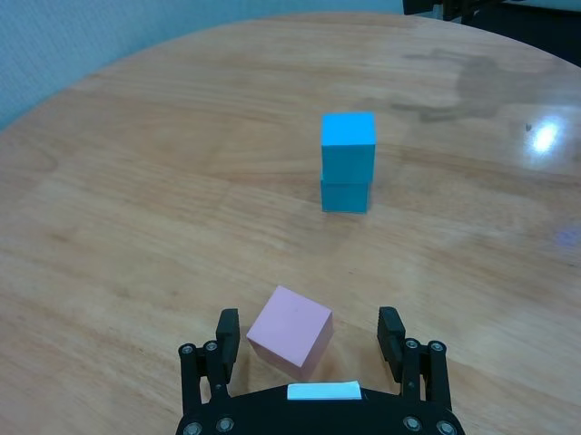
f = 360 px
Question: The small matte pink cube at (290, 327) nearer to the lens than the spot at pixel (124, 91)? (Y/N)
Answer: Y.

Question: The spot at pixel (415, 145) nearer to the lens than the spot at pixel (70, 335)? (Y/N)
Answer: N.

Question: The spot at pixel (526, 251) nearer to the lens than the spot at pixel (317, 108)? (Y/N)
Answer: Y.

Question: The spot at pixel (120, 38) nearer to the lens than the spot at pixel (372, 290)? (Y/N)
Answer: N.

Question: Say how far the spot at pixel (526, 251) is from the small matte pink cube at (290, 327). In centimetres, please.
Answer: About 14.8 cm.

